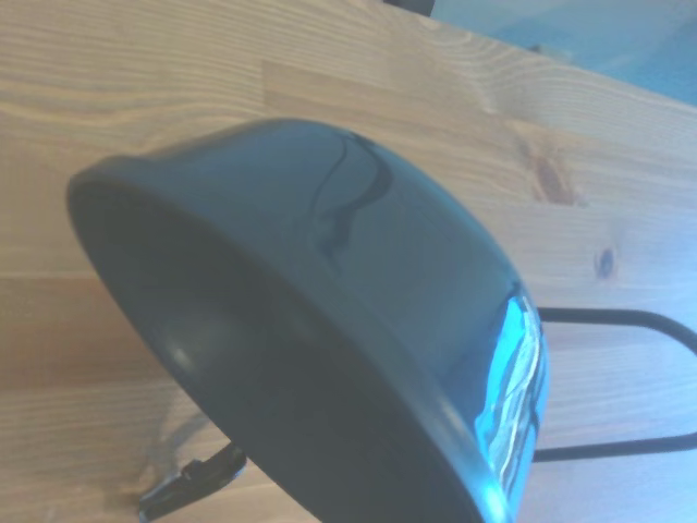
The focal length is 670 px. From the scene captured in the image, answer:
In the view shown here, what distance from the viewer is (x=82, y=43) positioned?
0.233 m

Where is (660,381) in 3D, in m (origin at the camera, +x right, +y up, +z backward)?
(0.188, -0.070, -0.405)

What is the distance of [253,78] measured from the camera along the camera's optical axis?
27.1 cm

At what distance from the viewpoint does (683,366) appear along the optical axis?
42.2 centimetres

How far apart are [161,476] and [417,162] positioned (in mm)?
178

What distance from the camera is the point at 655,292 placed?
416mm

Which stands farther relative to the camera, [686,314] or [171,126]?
[686,314]

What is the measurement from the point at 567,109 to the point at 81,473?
0.319 meters

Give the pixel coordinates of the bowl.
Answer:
[328,328]

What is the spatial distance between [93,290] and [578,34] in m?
0.866

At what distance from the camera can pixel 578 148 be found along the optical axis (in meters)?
0.393

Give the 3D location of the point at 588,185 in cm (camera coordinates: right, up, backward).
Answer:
(14.1, 4.6, -39.3)

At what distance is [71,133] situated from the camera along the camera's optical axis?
22.7 cm

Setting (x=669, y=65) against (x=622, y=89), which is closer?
(x=622, y=89)

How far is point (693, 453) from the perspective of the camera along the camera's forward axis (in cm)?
41.3

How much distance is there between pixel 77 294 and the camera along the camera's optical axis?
22.1 cm

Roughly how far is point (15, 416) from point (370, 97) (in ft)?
0.636

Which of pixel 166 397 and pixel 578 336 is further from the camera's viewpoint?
pixel 578 336
